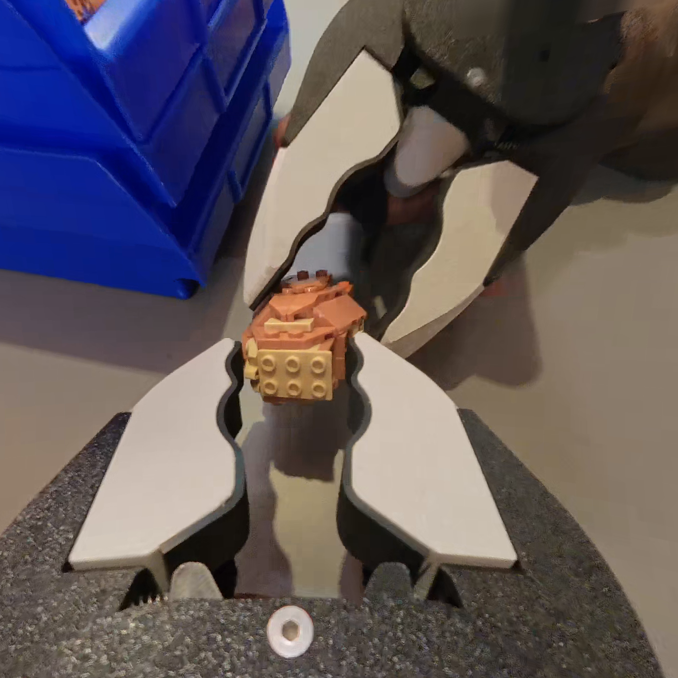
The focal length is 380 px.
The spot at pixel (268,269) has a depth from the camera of 13.8 centimetres.
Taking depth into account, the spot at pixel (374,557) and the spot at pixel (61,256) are 21.6 centimetres apart.
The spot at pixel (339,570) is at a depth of 15.8 centimetres.
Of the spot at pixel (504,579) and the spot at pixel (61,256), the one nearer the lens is the spot at pixel (504,579).
